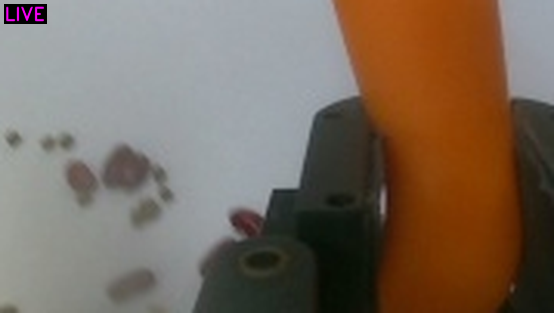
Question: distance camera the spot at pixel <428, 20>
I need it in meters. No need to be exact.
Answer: approximately 0.08 m

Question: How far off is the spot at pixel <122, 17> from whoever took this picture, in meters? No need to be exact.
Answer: approximately 0.32 m

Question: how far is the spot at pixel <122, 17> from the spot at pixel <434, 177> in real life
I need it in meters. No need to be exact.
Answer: approximately 0.26 m

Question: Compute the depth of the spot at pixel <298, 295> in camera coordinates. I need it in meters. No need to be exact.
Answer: approximately 0.07 m

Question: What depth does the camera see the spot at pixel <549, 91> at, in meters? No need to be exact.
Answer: approximately 0.24 m

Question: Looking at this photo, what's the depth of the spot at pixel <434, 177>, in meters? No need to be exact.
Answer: approximately 0.09 m

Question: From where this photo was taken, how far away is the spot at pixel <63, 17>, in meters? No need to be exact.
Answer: approximately 0.33 m

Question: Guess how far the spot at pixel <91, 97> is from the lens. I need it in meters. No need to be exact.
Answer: approximately 0.29 m

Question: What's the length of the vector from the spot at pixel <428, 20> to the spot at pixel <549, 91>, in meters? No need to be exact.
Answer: approximately 0.18 m

